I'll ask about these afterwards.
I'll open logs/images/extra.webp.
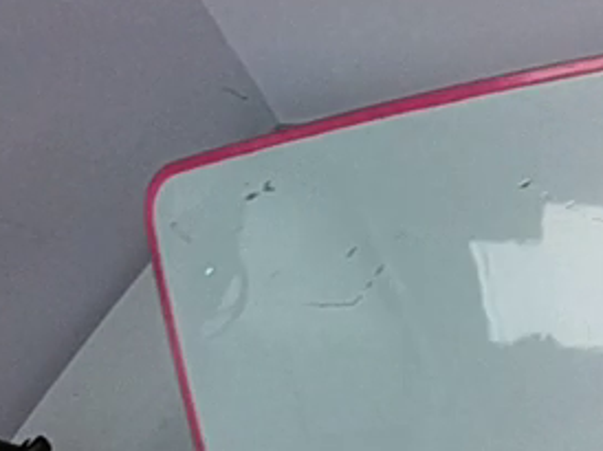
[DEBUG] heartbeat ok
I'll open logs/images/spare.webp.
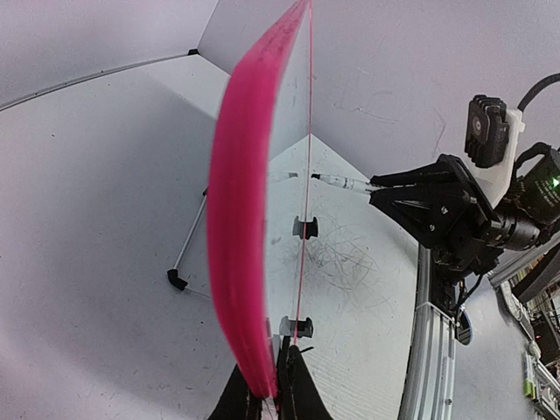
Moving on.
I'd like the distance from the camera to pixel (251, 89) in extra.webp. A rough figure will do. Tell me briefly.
Around 40 inches.
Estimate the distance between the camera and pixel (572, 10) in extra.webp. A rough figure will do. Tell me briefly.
About 25 inches.
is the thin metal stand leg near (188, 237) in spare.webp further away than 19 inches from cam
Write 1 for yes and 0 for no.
0
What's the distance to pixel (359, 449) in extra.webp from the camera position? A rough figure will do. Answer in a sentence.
I'd say 12 inches.
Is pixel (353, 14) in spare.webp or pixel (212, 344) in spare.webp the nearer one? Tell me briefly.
Pixel (212, 344) in spare.webp, I think.
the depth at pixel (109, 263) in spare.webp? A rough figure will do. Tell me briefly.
Close to 11 inches.
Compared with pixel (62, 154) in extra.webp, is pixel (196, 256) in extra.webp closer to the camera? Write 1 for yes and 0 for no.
1
